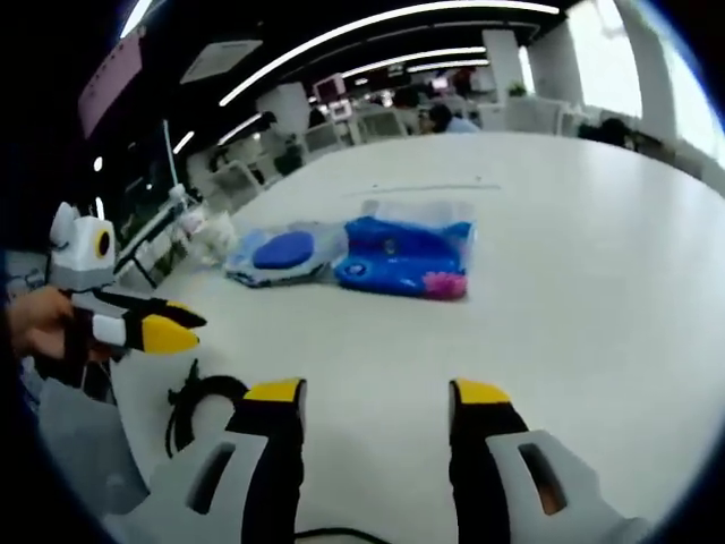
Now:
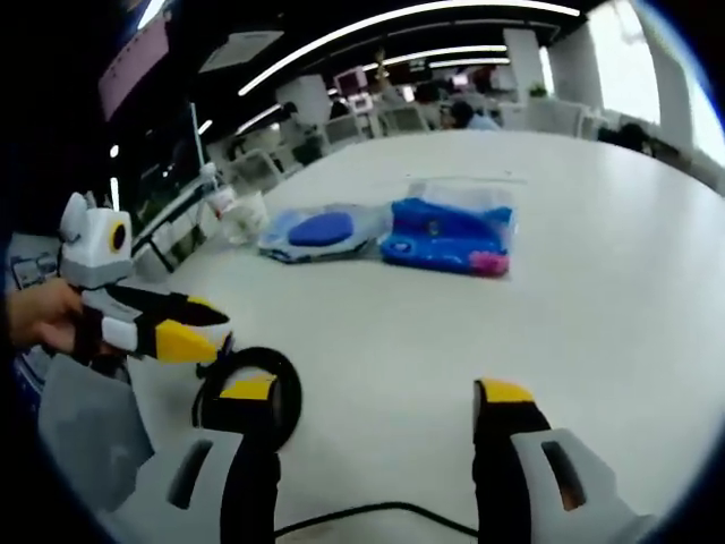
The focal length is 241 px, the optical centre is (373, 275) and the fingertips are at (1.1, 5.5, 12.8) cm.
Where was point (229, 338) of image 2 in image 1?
[194, 366]
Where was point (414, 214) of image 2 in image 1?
[368, 234]
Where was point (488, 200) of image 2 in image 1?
[448, 213]
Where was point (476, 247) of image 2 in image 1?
[433, 267]
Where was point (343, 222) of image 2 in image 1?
[305, 242]
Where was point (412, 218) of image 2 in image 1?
[367, 238]
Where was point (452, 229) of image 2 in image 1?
[409, 247]
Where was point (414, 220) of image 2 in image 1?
[368, 240]
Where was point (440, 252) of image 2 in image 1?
[395, 273]
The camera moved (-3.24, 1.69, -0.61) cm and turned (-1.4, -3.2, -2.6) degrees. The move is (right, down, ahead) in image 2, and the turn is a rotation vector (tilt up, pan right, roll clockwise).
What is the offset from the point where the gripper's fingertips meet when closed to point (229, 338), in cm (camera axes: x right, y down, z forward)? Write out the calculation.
Match in image 1: (194, 366)
Lens distortion: too large to triangulate
Depth by eye: about 19.7 cm
Right of the camera: about -13.9 cm
Down from the camera: about 6.0 cm
From the fingertips = (right, down, depth) - fingertips = (-13.9, 6.0, 19.7) - (1.1, 5.5, 12.8) = (-15.0, 0.5, 6.9) cm
Would closing now pinch that exact spot? no
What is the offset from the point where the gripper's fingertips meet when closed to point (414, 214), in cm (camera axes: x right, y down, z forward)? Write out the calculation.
Match in image 1: (368, 234)
Lens distortion: small
Without the rotation = (368, 234) rotated by (1.4, 3.2, 2.6) degrees = (383, 228)
Parallax in x = 383 - 414 = -31 px
Pixels from centre = 383 - 373 = 10 px
Depth = (focal length * move right - pixels from centre * move ahead) / parallax = (241 * (-3.24) - 10 * (-0.61)) / (-31) = (-780.84 - (-6.1)) / (-31) = -774.74 / (-31) = 25.0 cm
Right of the camera: about 4.4 cm
Down from the camera: about -6.5 cm
From the fingertips = (right, down, depth) - fingertips = (4.4, -6.5, 25.0) - (1.1, 5.5, 12.8) = (3.3, -12.0, 12.2) cm
Would closing now pinch that exact spot? no
